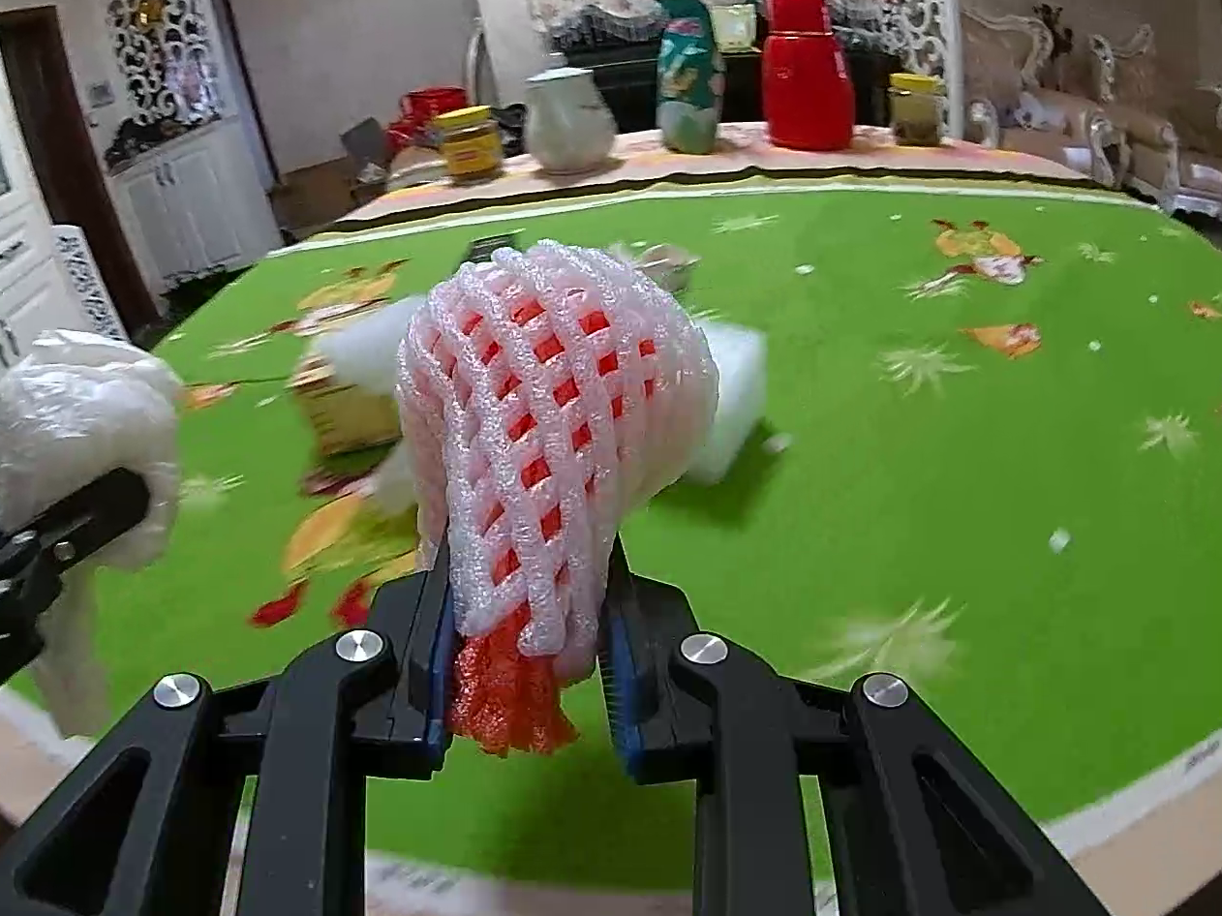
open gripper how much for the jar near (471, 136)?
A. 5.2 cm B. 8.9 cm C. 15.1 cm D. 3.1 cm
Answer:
B. 8.9 cm
